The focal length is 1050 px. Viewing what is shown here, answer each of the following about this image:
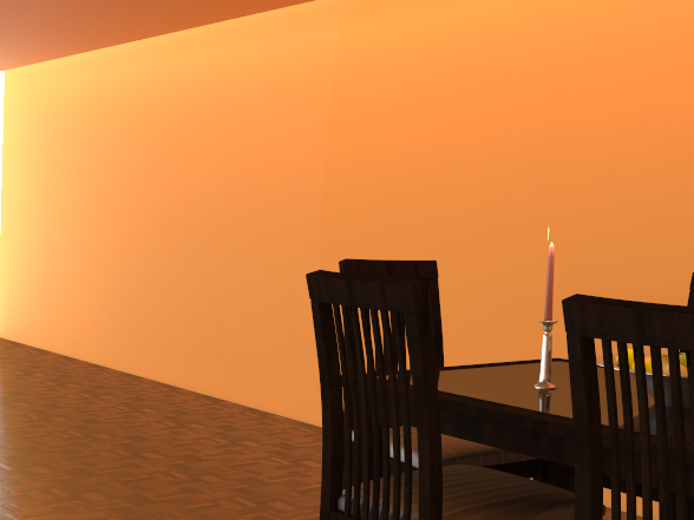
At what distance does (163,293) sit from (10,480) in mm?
2247

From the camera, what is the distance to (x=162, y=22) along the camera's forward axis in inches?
179

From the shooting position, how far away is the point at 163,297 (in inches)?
224

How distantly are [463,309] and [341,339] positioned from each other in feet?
7.01

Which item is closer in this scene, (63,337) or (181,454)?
(181,454)

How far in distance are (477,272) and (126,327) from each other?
9.22 ft

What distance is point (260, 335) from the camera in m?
4.95

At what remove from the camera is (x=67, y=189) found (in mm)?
6667

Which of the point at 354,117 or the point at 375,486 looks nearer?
the point at 375,486

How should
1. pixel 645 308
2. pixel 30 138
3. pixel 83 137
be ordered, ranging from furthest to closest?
1. pixel 30 138
2. pixel 83 137
3. pixel 645 308

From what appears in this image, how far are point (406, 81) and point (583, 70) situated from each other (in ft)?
2.95

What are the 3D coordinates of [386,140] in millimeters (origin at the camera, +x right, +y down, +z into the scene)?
(162, -483, 4247)

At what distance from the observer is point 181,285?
218 inches

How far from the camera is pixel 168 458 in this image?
390 centimetres

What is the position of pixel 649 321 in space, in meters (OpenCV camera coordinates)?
(0.37, 0.07, 1.25)

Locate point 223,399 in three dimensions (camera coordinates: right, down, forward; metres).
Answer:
(-0.60, 0.69, 5.21)

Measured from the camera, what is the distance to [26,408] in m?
4.82

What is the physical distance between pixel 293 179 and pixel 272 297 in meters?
0.56

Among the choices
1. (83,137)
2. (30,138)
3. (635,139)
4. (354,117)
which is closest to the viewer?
(635,139)

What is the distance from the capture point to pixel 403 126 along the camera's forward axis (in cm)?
417

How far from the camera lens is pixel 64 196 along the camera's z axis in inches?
264

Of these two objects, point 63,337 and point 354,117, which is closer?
point 354,117

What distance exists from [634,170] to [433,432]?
1894mm
